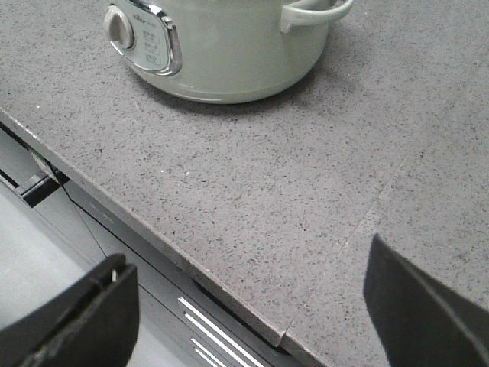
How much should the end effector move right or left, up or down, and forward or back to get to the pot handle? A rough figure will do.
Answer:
Right 2 in, up 3 in and forward 10 in
